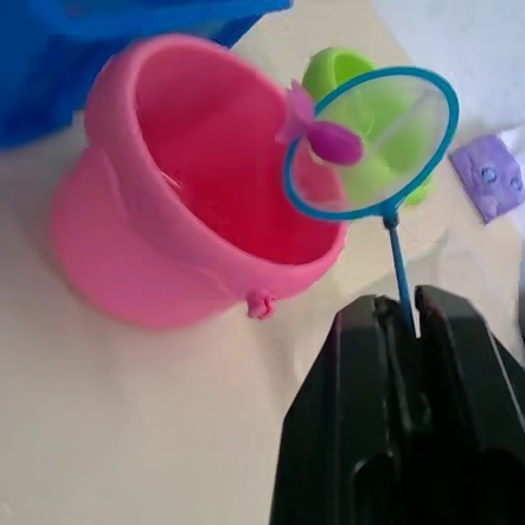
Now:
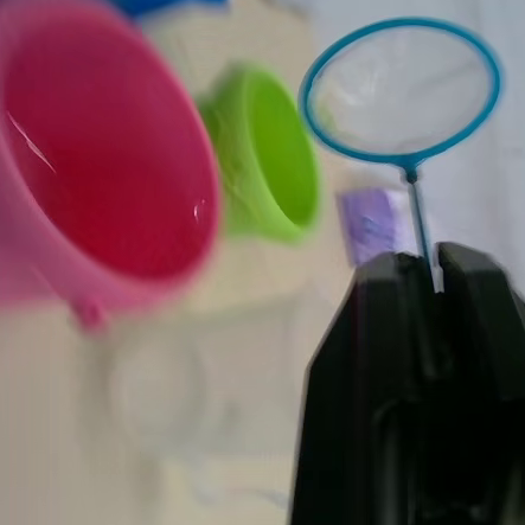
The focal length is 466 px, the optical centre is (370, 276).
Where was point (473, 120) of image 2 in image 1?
moved
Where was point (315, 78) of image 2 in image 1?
moved
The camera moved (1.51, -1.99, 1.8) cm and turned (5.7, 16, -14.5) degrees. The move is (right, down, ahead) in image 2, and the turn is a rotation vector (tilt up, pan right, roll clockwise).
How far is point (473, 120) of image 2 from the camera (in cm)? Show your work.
Same point in image 1: it moved, so can't triangulate
Depth by eye ≈ 16.1 cm
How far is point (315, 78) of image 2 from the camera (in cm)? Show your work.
Same point in image 1: it moved, so can't triangulate
Depth by eye ≈ 15.6 cm
